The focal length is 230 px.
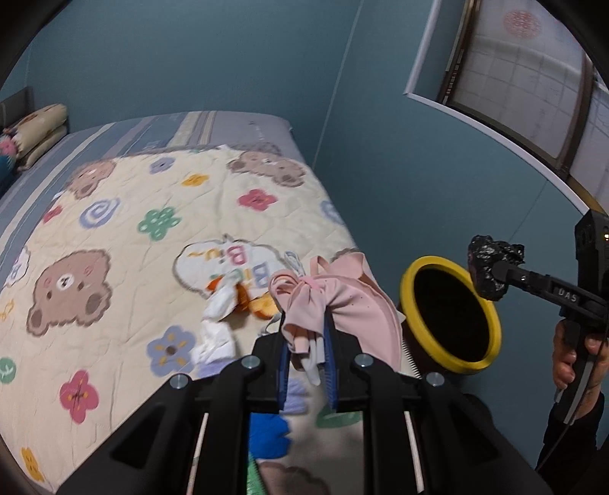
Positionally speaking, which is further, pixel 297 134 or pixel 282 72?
pixel 297 134

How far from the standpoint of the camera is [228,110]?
1319 millimetres

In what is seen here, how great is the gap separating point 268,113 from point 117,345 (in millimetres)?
1639

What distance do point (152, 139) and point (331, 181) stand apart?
1.127 metres

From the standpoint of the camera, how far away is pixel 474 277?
200mm

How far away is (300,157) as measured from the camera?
35.33 inches

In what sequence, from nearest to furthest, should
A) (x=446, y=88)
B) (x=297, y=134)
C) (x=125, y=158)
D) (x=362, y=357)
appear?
1. (x=362, y=357)
2. (x=125, y=158)
3. (x=446, y=88)
4. (x=297, y=134)

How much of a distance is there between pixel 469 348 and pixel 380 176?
0.824 meters

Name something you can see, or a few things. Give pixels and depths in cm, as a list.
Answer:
- bag (493,269): 18.1 cm
- quilt (126,286): 30.6 cm

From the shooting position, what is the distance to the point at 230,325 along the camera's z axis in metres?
0.312

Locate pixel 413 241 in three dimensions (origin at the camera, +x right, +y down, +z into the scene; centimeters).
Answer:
(40.7, -6.6, 81.0)

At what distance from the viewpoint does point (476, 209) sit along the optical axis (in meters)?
0.535

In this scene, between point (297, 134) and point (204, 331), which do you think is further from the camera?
point (297, 134)

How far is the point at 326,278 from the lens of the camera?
136 millimetres

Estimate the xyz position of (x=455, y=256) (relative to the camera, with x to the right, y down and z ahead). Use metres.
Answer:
(0.470, -0.009, 0.622)

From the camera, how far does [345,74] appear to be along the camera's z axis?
1.194 meters

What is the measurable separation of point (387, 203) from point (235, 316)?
2.776 feet

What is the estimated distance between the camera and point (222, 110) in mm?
1277
